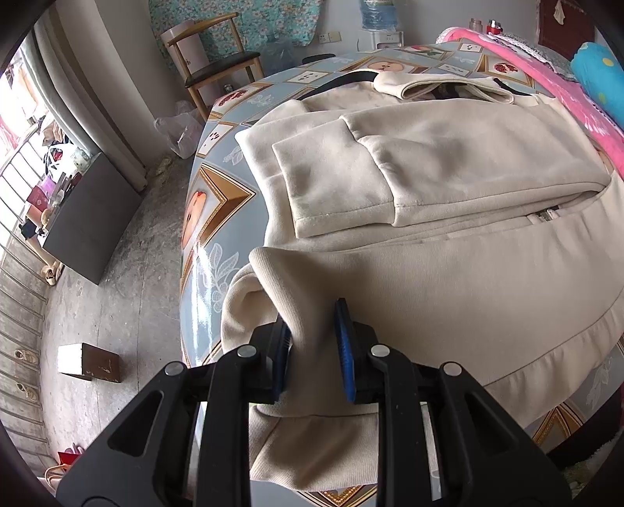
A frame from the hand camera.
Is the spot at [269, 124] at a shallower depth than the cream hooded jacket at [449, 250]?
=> No.
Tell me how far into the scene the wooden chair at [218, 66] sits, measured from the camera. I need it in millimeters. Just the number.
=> 886
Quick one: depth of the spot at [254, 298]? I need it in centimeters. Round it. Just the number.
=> 12
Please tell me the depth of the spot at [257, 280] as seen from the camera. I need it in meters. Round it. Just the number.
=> 0.13
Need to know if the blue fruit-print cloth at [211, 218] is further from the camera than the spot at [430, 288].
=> Yes.
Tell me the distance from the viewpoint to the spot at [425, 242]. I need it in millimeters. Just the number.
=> 133
